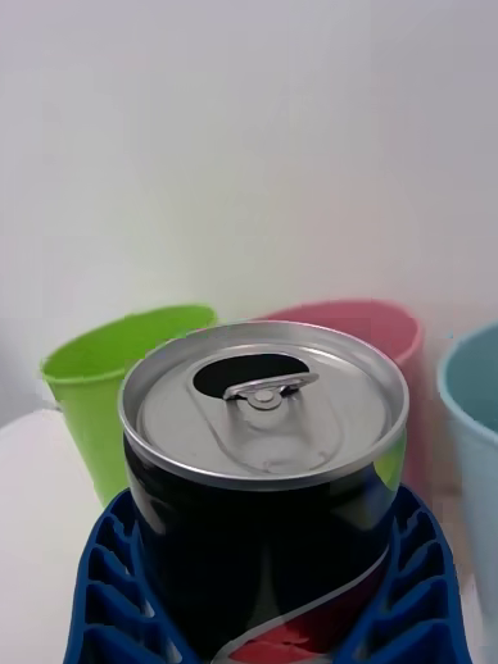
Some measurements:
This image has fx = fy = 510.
### closer to camera: pixel (x=10, y=564) or pixel (x=0, y=390)?
1: pixel (x=10, y=564)
2: pixel (x=0, y=390)
1: pixel (x=10, y=564)

### I'm trying to tell which is farther from the camera, pixel (x=241, y=228) or pixel (x=30, y=199).
1: pixel (x=241, y=228)
2: pixel (x=30, y=199)
2: pixel (x=30, y=199)

### I'm wondering how far pixel (x=30, y=199) is from pixel (x=241, y=228).
1: 0.328 metres
2: 0.161 metres
3: 0.079 metres
1: 0.328 metres

